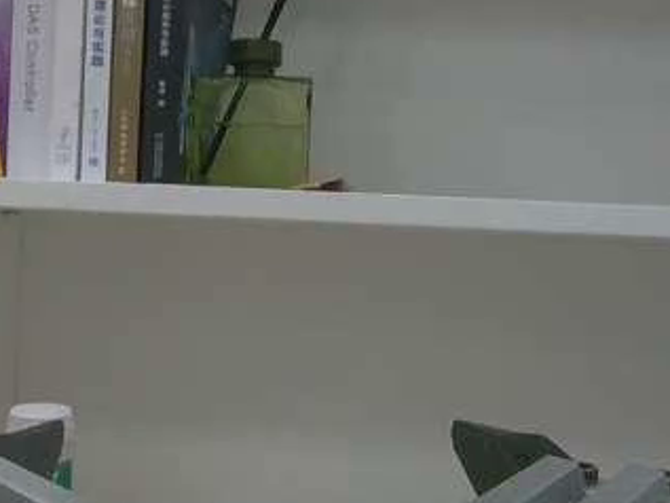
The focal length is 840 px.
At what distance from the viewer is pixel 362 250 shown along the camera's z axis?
29.09 inches

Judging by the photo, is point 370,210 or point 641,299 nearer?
point 370,210

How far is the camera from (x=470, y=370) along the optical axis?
2.456ft

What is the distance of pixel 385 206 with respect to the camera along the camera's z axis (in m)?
0.502

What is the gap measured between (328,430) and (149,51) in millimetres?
371

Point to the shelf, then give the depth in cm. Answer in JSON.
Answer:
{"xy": [383, 210], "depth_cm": 49.7}

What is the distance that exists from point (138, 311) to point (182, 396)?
8.5 centimetres

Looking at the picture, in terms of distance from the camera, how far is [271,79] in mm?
606

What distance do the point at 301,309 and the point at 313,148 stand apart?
142mm

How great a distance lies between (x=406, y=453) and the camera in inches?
29.40

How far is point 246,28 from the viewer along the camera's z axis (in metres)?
0.731

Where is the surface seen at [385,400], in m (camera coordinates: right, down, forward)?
(0.043, 0.131, 0.744)

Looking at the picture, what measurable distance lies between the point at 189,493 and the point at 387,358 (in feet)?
0.702

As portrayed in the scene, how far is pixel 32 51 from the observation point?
0.542m

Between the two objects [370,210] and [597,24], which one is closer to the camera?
[370,210]

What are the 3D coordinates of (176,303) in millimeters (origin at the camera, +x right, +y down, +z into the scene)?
(-141, 46, 730)

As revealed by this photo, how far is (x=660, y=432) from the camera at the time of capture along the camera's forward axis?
761 millimetres

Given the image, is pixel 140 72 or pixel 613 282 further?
pixel 613 282
